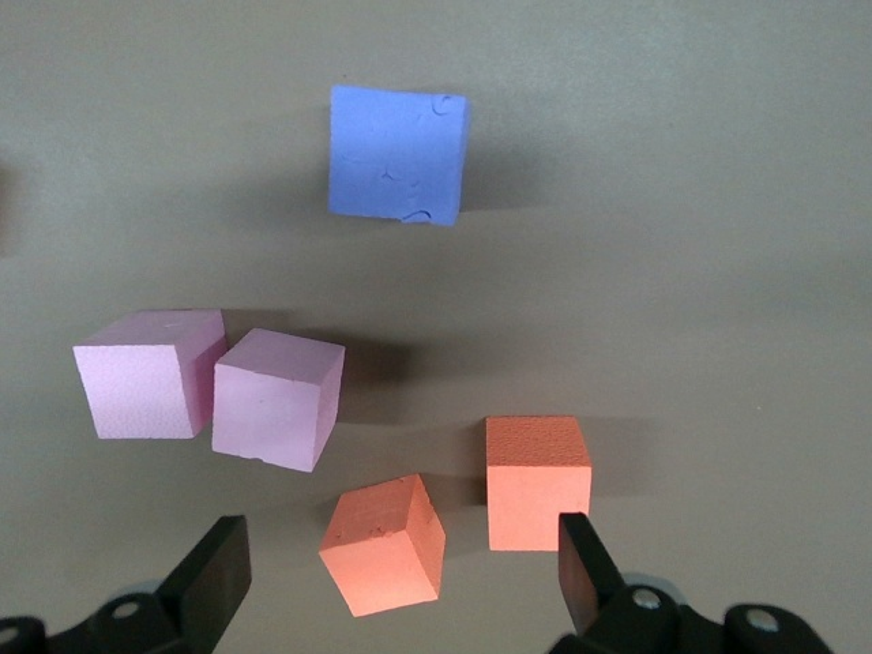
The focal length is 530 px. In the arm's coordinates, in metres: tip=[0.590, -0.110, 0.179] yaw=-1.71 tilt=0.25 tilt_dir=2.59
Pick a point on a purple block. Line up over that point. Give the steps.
Purple block: at (146, 367)
Where the gripper would land: (446, 326)
Error right in the image ≈ -0.163 m
Error up in the image ≈ -0.005 m
Image right, in the arm's axes = (cos(yaw), sin(yaw)) = (cos(-1.71), sin(-1.71)) = (-0.139, -0.990)
Image up, in the arm's axes = (-sin(yaw), cos(yaw)) = (0.990, -0.139)
Move = error right · image right + error up · image up = -0.163 · (-0.139, -0.990) + (-0.005) · (0.990, -0.139) = (0.018, 0.162) m
New position = tip + move = (0.590, -0.110) + (0.018, 0.162) = (0.608, 0.052) m
Length of the move = √(0.018² + 0.162²) = 0.163 m
Lined up to begin with (within 0.02 m)? 0.163 ≥ 0.02, so no
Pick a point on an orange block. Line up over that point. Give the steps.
Orange block: at (383, 545)
Where the gripper would land: (446, 326)
Error right in the image ≈ -0.036 m
Error up in the image ≈ -0.125 m
Image right, in the arm's axes = (cos(yaw), sin(yaw)) = (cos(-1.71), sin(-1.71)) = (-0.139, -0.990)
Image up, in the arm's axes = (-sin(yaw), cos(yaw)) = (0.990, -0.139)
Move = error right · image right + error up · image up = -0.036 · (-0.139, -0.990) + (-0.125) · (0.990, -0.139) = (-0.119, 0.053) m
New position = tip + move = (0.590, -0.110) + (-0.119, 0.053) = (0.471, -0.057) m
Length of the move = √((-0.119)² + 0.053²) = 0.130 m
Lined up to begin with (within 0.02 m)? 0.130 ≥ 0.02, so no
